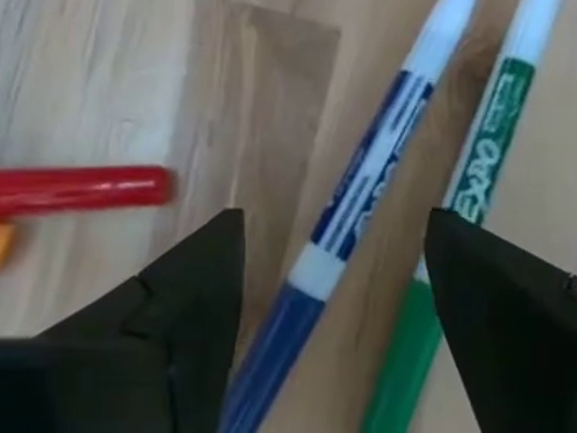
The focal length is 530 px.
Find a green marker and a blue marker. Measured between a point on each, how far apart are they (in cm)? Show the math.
Green marker: pixel (494, 172), depth ~ 12.7 cm
Blue marker: pixel (378, 178), depth ~ 12.7 cm
Difference in the image plane ~ 2.8 cm
Depth difference = 12.7 - 12.7 = 0.0 cm
Total distance = sqrt(difference in the image plane**2 + depth difference**2) = sqrt(2.8**2 + 0.0**2) = 2.8 cm
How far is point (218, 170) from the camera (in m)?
0.13
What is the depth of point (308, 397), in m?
0.13
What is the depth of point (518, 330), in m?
0.07
